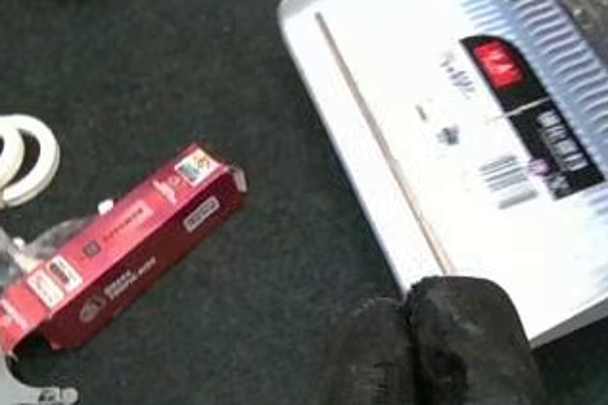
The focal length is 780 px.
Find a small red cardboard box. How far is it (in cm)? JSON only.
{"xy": [114, 252], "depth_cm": 38.1}
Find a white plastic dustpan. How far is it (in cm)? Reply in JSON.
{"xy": [514, 142], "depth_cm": 38.8}
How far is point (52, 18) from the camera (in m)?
0.52
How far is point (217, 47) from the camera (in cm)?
49.5
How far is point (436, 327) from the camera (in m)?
0.08
